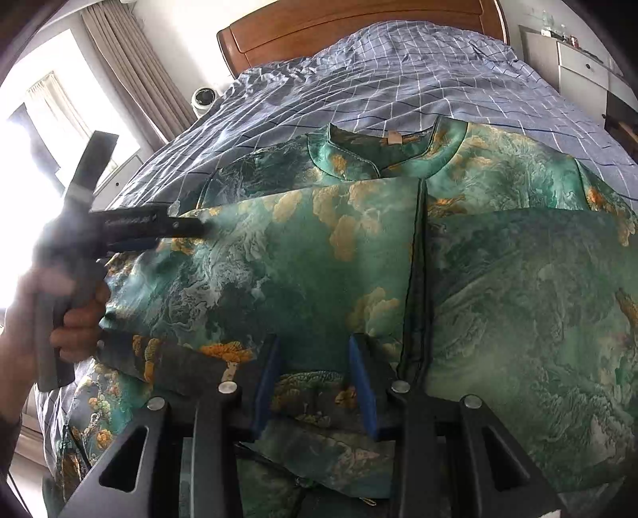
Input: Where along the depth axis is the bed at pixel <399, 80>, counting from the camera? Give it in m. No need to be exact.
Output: ~0.46 m.
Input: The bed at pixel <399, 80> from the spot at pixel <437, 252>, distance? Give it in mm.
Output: ~617 mm.
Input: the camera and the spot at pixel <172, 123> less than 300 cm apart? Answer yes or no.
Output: Yes.
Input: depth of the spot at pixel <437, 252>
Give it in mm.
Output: ~129 mm.
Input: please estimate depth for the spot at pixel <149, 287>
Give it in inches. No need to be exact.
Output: ~7 in.
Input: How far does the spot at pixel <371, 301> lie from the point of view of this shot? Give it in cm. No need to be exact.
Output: ~12 cm.
